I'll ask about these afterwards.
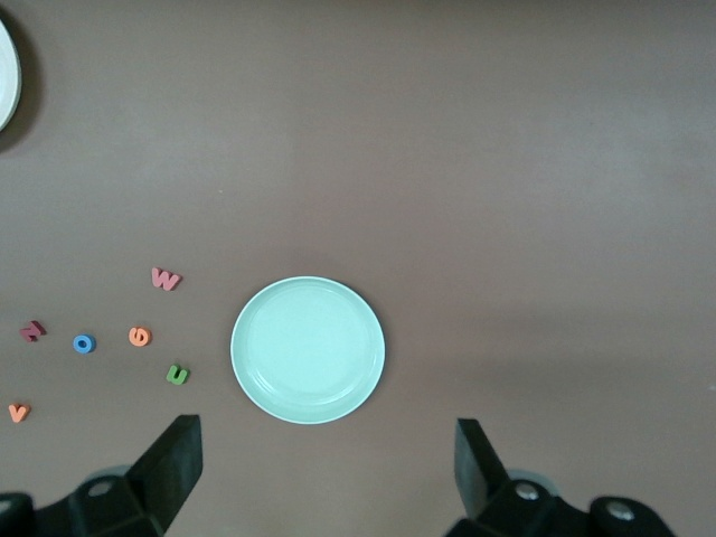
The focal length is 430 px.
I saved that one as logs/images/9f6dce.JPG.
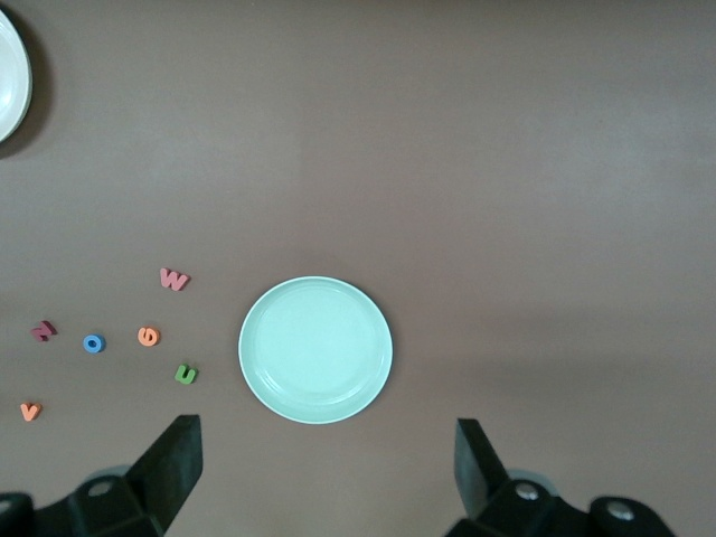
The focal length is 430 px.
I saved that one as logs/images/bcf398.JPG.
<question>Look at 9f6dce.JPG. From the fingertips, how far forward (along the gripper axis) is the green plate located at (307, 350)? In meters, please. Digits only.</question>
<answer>0.407</answer>
